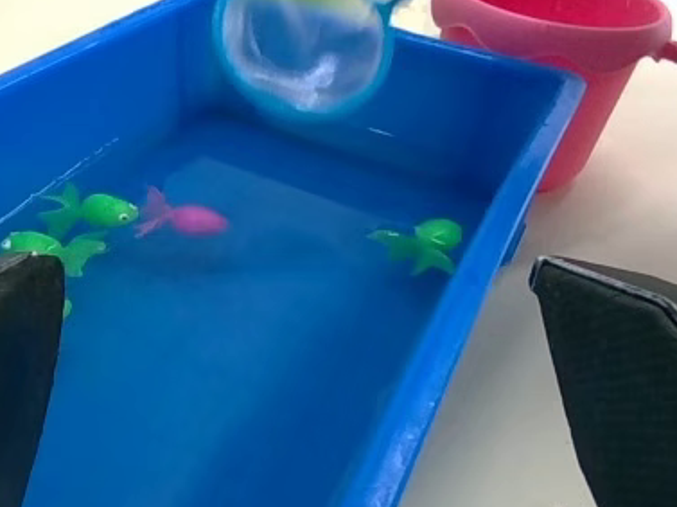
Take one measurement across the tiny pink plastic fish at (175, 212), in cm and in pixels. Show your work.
Actual span ≈ 3.1 cm
Endpoints: (140, 212), (214, 212)
Span in the image = 214 - 140 = 74 px
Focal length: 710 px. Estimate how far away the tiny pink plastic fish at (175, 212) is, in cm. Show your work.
Depth = focal length · actual span / span in the image = 710 · 3.1 / 74 = 29.7 cm
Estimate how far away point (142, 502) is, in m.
0.20
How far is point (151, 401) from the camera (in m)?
0.23
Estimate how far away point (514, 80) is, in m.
0.29
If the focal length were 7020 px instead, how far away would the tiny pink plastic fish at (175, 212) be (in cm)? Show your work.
Depth = focal length · actual span / span in the image = 7020 · 3.1 / 74 = 294.1 cm
